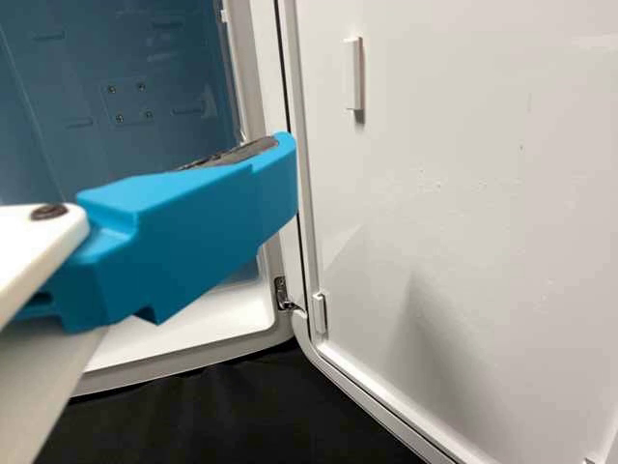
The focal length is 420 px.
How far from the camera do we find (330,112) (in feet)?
0.79

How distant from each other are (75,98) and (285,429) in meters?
0.38

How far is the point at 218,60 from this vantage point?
46.1cm

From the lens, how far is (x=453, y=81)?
6.90 inches

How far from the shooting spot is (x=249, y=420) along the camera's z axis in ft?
1.08

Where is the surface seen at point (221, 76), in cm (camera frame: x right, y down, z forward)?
(-9.3, -17.3, 47.0)

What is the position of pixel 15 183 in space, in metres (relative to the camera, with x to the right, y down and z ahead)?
(-0.299, -0.051, 0.439)

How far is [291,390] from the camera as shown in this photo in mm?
353

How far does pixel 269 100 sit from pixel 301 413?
0.24 meters

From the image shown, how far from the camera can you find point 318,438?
1.025 ft

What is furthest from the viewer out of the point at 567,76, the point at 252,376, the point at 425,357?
the point at 252,376

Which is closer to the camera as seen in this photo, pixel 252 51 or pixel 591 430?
pixel 591 430

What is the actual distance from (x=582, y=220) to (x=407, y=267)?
0.10m

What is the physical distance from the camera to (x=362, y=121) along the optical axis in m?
0.22

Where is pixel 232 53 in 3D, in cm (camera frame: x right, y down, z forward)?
(-4.8, -11.7, 27.6)

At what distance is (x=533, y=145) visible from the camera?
0.16m

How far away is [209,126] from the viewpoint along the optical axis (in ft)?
1.60

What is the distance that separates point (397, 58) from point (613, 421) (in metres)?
0.18

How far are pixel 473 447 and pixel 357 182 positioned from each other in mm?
168

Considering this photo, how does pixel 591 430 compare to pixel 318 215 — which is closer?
pixel 591 430

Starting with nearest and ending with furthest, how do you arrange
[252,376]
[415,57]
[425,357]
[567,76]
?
[567,76], [415,57], [425,357], [252,376]

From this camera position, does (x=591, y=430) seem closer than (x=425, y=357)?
Yes

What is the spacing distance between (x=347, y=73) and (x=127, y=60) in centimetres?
31.8
